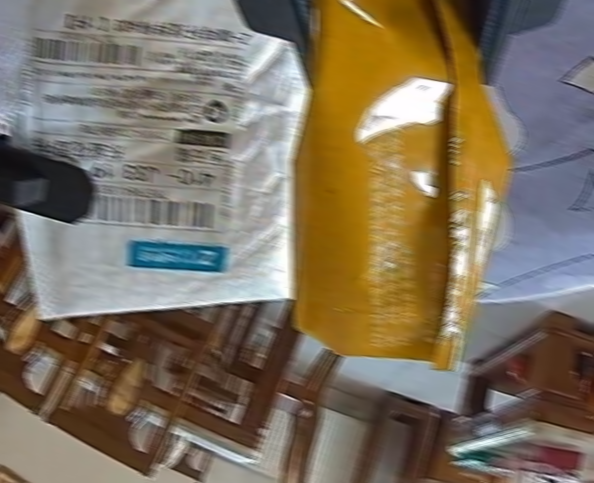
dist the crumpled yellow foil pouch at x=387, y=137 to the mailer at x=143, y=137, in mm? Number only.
98
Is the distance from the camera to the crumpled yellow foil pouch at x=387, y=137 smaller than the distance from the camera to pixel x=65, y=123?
Yes.
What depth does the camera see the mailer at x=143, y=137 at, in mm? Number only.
170
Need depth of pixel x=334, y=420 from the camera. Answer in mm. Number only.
3323
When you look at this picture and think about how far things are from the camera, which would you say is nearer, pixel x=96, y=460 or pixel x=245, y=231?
pixel x=245, y=231
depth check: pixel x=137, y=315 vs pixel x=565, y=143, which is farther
pixel x=137, y=315
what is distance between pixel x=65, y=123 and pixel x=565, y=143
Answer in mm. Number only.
196
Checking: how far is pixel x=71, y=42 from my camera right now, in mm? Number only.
154
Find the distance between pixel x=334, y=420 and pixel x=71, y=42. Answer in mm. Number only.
3422
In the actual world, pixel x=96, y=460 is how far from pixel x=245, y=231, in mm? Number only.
3584
